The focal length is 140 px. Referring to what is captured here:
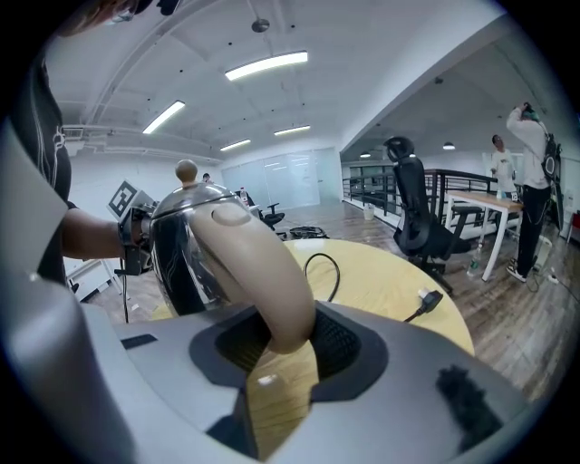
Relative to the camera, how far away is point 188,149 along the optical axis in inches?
142.67

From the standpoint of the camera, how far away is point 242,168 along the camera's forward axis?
16.582 feet

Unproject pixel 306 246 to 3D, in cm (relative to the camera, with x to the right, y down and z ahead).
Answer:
(4.8, 4.3, 41.9)

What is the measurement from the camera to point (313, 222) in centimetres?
321.9

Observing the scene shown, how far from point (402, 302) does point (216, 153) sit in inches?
261.83

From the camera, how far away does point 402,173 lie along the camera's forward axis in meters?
0.777

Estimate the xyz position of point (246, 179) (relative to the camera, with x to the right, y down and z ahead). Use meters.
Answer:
(-1.795, -2.112, 5.186)

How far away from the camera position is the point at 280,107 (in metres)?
3.395

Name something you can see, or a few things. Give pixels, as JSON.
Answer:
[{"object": "beige handle", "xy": [258, 263]}]

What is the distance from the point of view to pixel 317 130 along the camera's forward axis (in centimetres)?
447.5

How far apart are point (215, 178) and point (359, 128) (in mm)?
5382

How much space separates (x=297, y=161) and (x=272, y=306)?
5551mm

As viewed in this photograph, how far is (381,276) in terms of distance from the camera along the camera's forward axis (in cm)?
23.8

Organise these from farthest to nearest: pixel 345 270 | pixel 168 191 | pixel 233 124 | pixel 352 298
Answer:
pixel 233 124, pixel 168 191, pixel 345 270, pixel 352 298

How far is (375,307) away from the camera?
0.584ft

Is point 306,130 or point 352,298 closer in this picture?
point 352,298

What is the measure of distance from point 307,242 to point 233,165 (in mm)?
5895
